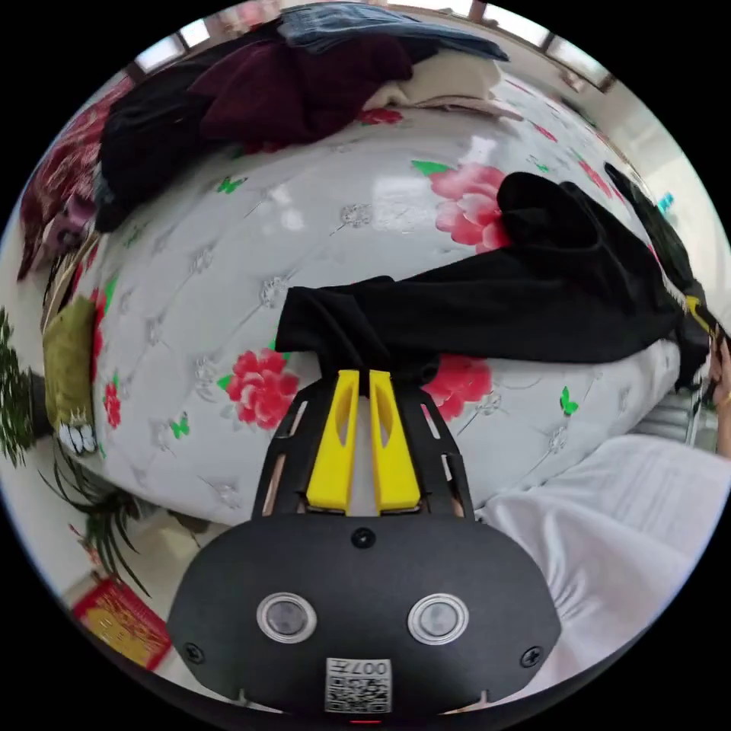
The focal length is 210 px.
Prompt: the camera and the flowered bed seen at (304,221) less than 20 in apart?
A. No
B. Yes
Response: B

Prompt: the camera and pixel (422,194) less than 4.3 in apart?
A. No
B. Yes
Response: A

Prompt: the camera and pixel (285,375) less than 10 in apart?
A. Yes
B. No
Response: A

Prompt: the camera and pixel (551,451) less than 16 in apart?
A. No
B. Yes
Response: B

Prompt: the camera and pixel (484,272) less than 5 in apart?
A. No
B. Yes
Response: A

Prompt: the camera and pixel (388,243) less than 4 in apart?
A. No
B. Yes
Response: A

